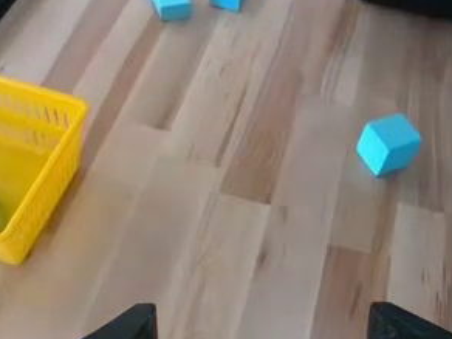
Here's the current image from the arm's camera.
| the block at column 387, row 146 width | 43 mm |
